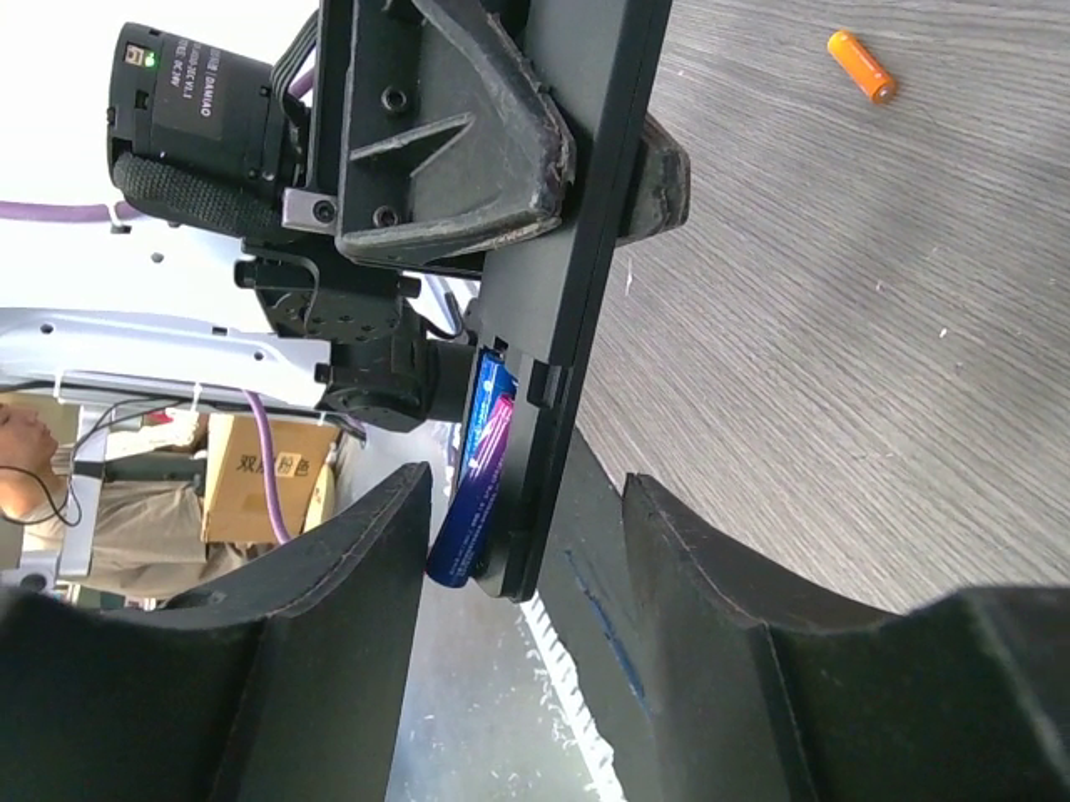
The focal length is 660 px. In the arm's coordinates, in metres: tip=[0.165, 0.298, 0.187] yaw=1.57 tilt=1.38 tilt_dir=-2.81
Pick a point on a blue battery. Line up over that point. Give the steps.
Blue battery: pixel (462, 535)
Where the gripper would land: (525, 479)
Error right in the picture: about 0.000 m
Error up in the picture: about -0.013 m
Picture right, in the arm's axes = (cos(yaw), sin(yaw)) = (cos(1.57), sin(1.57)) = (0.001, 1.000)
Picture up, in the arm's axes = (-sin(yaw), cos(yaw)) = (-1.000, 0.001)
Move = error right * picture right + error up * picture up = 0.000 * (0.001, 1.000) + (-0.013) * (-1.000, 0.001) = (0.013, 0.000) m
New position = tip + move = (0.165, 0.298) + (0.013, 0.000) = (0.178, 0.298) m
Length of the move = sqrt(0.013^2 + 0.000^2) = 0.013 m
Lined up to begin with (within 0.02 m)? 0.013 < 0.02, so yes
